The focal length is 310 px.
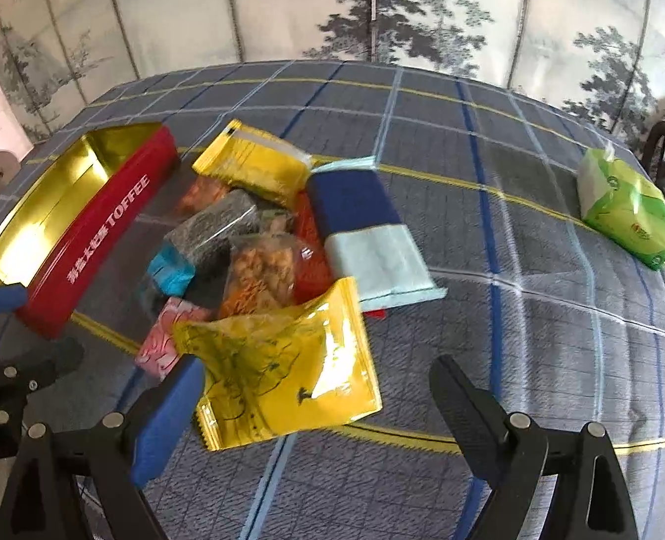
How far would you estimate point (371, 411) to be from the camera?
0.466 feet

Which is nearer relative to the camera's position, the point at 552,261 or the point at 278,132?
the point at 552,261

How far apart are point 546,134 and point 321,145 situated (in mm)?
343

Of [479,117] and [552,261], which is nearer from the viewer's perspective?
[552,261]

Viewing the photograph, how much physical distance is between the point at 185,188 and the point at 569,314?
0.344 metres

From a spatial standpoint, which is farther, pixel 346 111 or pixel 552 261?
pixel 346 111

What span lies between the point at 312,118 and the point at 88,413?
361 millimetres

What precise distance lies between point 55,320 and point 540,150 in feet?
1.789

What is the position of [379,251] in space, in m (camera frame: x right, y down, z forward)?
(0.027, -0.011, 0.176)

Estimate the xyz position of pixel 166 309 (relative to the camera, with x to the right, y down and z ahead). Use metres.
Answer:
(-0.097, 0.023, 0.158)

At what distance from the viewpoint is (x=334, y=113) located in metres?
0.333

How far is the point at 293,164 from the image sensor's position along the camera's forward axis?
0.243 metres

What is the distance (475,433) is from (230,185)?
234 millimetres

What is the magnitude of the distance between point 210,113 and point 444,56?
82.5 cm

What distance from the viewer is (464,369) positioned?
0.519 ft

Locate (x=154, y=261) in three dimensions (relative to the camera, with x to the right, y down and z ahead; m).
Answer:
(-0.115, -0.006, 0.174)

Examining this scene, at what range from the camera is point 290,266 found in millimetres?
171

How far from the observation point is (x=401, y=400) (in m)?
0.152

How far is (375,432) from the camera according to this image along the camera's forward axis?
5.59 inches

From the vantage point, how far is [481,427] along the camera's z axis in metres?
0.069

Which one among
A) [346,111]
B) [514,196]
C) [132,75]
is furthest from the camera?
[132,75]

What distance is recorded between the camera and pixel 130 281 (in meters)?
0.198

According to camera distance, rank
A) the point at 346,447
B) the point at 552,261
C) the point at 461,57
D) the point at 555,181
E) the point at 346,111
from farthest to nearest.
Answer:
1. the point at 461,57
2. the point at 346,111
3. the point at 555,181
4. the point at 552,261
5. the point at 346,447
